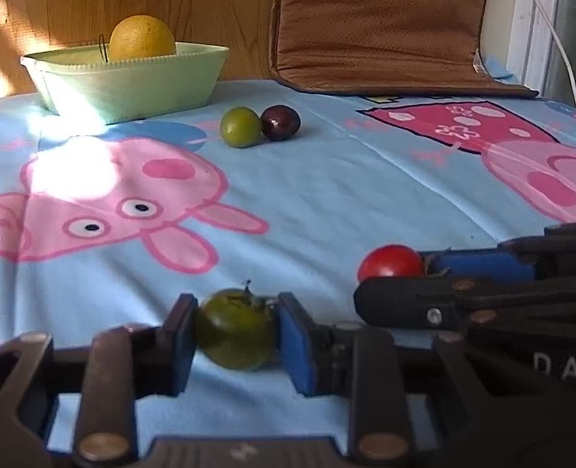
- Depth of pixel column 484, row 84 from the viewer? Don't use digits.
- Twenty-four inches.
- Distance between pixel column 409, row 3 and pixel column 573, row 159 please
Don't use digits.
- Fifteen inches.
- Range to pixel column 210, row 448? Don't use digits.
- Two inches.
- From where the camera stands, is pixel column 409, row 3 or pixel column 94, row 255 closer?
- Pixel column 94, row 255.
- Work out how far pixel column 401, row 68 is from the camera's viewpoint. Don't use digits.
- Twenty-five inches.
